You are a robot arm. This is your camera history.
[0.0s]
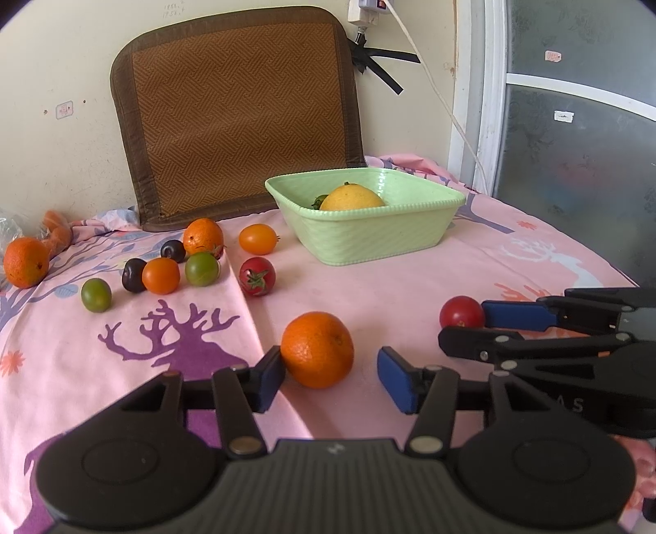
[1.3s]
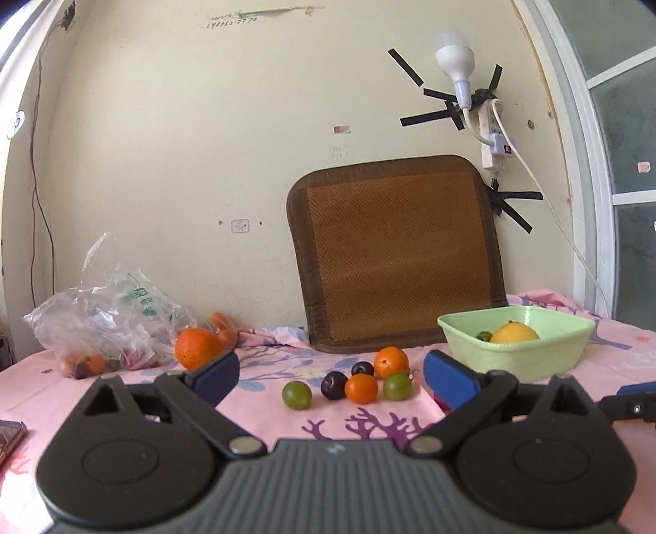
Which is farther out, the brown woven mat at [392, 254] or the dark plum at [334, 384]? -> The more distant is the brown woven mat.
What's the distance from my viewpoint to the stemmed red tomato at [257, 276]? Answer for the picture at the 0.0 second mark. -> It's 20.8 cm away.
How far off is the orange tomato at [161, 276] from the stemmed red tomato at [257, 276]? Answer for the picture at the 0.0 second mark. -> The distance is about 8.2 cm.
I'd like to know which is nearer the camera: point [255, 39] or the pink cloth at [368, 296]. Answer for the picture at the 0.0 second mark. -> The pink cloth at [368, 296] is closest.
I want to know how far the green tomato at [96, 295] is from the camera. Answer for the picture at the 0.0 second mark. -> That's 18.9 cm.
